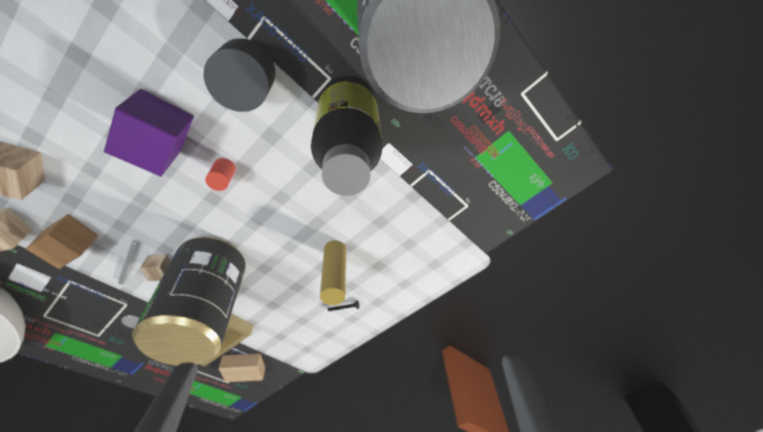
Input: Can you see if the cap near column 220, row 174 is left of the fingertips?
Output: yes
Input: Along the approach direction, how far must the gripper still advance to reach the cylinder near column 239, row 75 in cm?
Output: 21.1 centimeters
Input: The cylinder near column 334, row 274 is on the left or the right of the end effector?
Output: left
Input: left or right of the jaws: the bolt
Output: left
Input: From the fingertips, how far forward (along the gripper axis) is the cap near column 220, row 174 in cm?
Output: 21.8 centimeters
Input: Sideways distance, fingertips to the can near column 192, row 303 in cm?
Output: left: 15.5 centimeters
